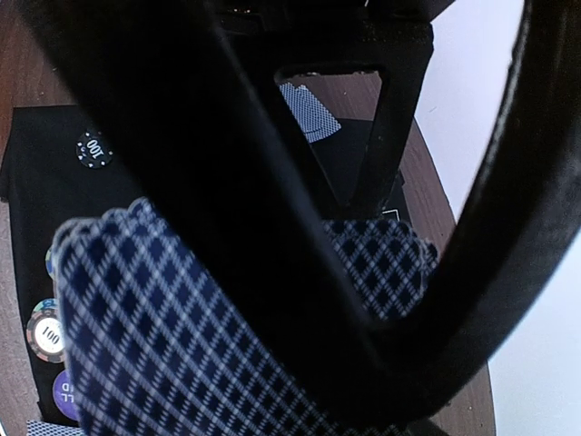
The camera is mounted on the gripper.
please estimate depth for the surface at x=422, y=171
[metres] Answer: 0.518 meters
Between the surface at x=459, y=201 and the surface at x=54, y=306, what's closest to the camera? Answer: the surface at x=54, y=306
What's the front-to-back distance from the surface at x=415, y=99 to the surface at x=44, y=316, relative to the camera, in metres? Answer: 0.079 meters
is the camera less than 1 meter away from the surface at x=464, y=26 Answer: yes
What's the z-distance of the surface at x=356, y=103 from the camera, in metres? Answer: 0.470 meters
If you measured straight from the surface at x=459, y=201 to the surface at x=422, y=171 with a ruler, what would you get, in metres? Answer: 0.100 meters
